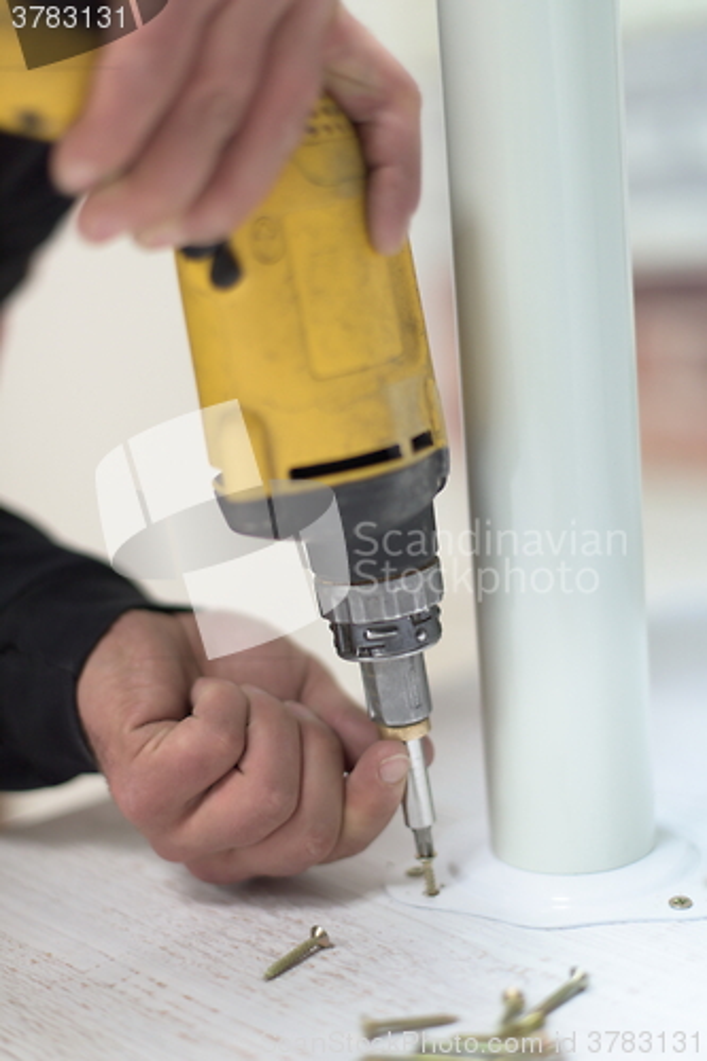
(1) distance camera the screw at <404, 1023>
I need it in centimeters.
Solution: 49.9 centimeters.
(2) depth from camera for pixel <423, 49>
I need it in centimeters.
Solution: 69.3 centimeters.
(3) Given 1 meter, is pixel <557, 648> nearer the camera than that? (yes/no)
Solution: Yes.
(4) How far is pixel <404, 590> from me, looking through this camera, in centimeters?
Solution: 53.3 centimeters.
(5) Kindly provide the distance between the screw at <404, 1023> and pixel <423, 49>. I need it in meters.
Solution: 0.380 meters.
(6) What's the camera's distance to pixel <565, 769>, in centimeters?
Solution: 56.4 centimeters.
